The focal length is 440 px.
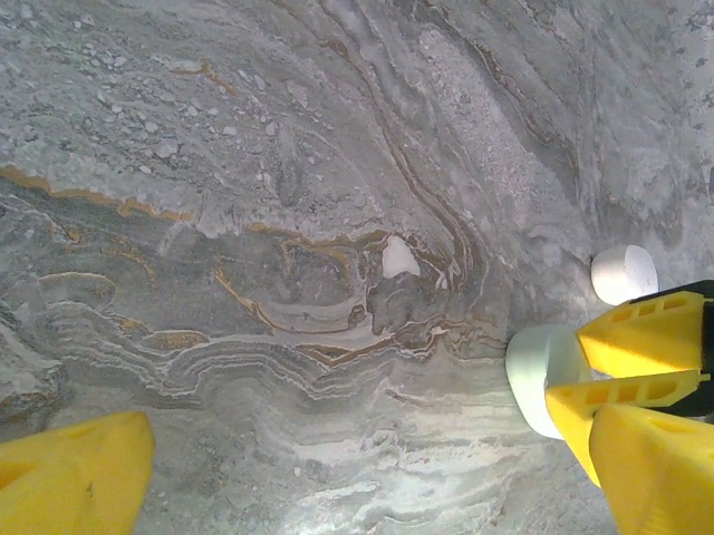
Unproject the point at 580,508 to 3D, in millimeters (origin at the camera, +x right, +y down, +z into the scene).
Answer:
(123, 136, 245)

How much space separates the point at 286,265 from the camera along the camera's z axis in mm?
149

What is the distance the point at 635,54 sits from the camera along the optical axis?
18.07 inches

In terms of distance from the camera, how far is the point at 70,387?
0.105 m

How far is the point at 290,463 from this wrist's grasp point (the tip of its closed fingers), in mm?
58

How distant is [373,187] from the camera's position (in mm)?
181

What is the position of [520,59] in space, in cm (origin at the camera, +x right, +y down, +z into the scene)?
(10.4, -13.7, 28.5)

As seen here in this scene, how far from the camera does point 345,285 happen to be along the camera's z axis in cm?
16.4

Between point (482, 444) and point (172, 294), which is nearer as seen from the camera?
point (172, 294)

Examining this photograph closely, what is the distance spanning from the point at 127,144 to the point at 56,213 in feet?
0.090

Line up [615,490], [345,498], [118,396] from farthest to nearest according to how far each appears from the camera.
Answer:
[345,498]
[118,396]
[615,490]

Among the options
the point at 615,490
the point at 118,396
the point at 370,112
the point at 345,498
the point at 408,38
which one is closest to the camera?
the point at 615,490

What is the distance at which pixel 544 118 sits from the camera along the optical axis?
294 millimetres

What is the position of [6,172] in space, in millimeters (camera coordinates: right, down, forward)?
(-85, -23, 104)

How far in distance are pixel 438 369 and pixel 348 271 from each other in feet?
0.202

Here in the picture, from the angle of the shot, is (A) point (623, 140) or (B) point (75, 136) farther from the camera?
(A) point (623, 140)

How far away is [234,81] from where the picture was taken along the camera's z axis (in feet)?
0.484

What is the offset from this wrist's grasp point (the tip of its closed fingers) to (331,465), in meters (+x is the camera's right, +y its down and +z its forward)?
(-0.012, 0.032, 0.055)

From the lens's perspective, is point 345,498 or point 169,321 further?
point 345,498

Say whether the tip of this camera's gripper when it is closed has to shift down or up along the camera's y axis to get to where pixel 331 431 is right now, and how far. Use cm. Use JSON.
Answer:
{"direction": "down", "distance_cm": 2.1}

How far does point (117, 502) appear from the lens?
0.082m

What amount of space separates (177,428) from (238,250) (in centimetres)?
5.5

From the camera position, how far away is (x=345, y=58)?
18.3cm

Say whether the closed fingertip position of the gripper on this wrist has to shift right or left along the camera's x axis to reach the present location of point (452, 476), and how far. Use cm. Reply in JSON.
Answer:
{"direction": "right", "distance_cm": 3.7}

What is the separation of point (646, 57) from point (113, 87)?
1.840ft

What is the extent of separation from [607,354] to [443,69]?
0.556 ft

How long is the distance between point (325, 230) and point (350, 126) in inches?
1.88
